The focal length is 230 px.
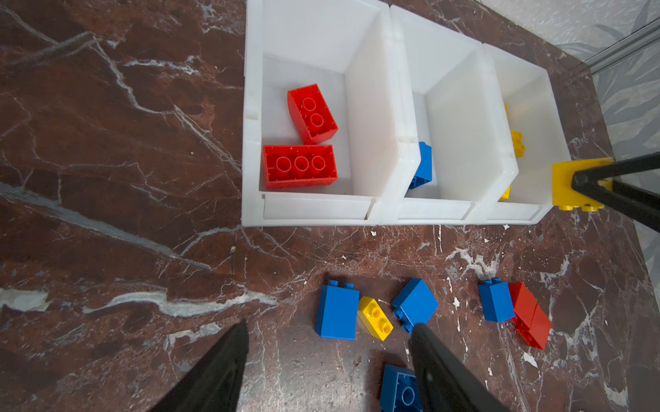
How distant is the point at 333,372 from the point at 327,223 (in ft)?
0.399

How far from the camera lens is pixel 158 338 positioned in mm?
163

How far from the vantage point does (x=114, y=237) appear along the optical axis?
0.542 ft

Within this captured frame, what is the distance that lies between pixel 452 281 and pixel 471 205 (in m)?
0.087

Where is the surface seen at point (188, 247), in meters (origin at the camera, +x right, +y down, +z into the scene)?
(-0.109, 0.031, 0.181)

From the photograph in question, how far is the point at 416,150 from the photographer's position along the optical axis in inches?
7.16

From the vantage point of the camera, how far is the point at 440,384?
0.232ft

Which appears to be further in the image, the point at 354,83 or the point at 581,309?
the point at 581,309

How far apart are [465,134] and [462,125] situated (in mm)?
11

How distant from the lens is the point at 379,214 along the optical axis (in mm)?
205

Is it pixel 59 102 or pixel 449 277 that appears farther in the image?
pixel 449 277

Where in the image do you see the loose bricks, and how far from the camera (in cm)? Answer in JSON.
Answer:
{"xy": [337, 314], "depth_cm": 19.7}

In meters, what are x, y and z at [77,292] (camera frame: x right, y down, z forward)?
(-0.166, 0.054, 0.152)

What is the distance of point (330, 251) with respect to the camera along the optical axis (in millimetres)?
223

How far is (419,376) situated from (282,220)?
125 mm

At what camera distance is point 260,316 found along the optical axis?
0.620ft

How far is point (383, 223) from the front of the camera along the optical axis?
0.215 meters

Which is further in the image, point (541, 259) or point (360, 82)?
point (541, 259)
